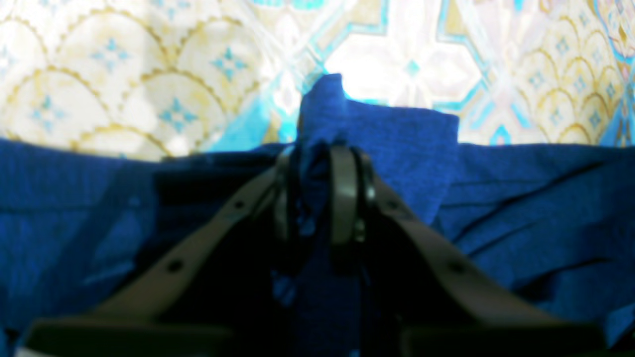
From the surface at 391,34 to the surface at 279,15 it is 5 cm.
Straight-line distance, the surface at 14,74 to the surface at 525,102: 21 cm.
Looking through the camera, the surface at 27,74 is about 8 cm away.
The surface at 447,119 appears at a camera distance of 13 cm.
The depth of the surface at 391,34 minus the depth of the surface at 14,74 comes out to 4 cm.
